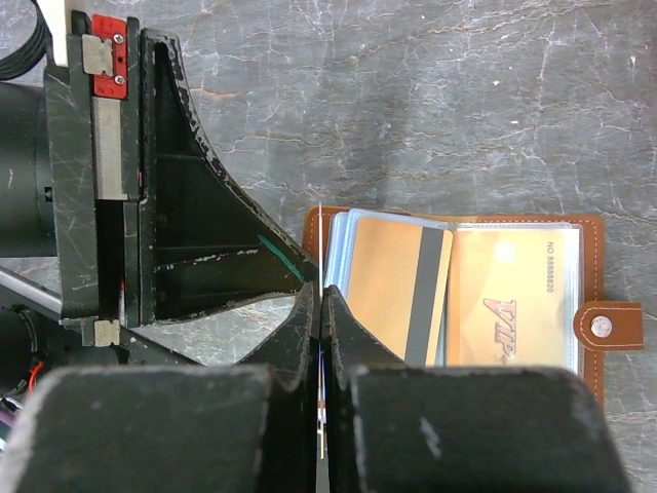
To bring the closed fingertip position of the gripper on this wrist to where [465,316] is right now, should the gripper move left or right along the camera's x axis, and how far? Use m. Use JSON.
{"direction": "right", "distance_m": 0.075}

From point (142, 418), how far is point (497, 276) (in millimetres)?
201

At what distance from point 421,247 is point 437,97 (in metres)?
0.095

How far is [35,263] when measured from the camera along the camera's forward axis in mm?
334

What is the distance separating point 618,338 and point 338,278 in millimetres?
125

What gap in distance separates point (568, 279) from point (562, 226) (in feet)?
0.087

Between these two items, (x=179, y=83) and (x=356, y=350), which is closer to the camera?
(x=356, y=350)

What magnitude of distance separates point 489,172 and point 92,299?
20.0 cm

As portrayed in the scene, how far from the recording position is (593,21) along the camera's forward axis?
21.5 cm

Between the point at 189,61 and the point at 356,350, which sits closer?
the point at 356,350

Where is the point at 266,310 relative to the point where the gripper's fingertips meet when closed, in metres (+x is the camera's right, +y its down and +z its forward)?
(-0.037, 0.023, 0.108)

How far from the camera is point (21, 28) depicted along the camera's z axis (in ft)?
1.197

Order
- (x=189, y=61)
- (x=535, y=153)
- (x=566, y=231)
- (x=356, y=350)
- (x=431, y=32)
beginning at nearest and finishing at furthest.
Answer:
(x=356, y=350)
(x=566, y=231)
(x=535, y=153)
(x=431, y=32)
(x=189, y=61)

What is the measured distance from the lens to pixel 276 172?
26.6cm

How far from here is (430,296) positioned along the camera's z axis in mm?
208

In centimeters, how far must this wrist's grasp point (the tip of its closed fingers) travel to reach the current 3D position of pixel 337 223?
5.2

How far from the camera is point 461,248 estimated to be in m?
0.213

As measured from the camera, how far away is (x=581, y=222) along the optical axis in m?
0.197

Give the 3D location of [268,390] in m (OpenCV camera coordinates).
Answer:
(-0.005, 0.013, 0.036)

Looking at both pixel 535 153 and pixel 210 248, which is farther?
pixel 535 153

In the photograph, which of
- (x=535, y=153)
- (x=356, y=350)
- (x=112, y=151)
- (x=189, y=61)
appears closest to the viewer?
(x=356, y=350)

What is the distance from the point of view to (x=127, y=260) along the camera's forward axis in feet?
0.438

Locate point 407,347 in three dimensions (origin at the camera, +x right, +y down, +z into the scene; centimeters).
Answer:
(4.1, 5.1, 20.7)

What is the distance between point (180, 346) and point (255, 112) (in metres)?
0.169

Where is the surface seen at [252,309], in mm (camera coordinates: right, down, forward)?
(-48, 40, 261)

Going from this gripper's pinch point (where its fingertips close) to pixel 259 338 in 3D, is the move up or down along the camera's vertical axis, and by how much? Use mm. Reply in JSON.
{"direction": "down", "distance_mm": 40}

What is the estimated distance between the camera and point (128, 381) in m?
0.034
